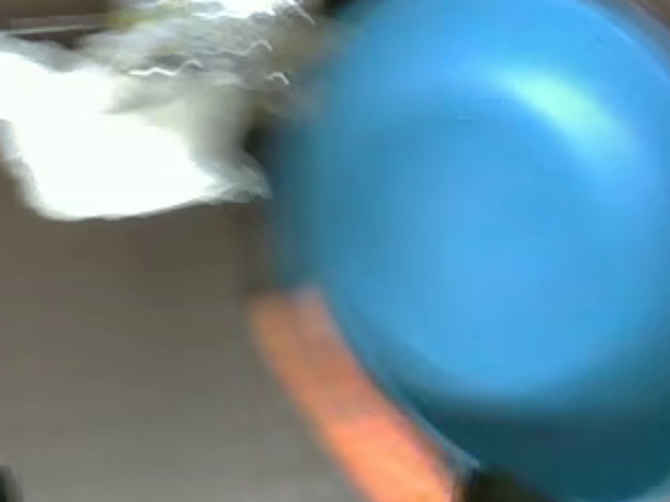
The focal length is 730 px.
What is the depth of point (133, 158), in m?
0.306
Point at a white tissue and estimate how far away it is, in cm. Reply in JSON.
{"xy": [120, 140], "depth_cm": 30.3}
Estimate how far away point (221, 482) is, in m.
0.294
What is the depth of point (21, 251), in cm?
30.5
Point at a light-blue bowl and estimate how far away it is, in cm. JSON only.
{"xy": [549, 251], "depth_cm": 32.4}
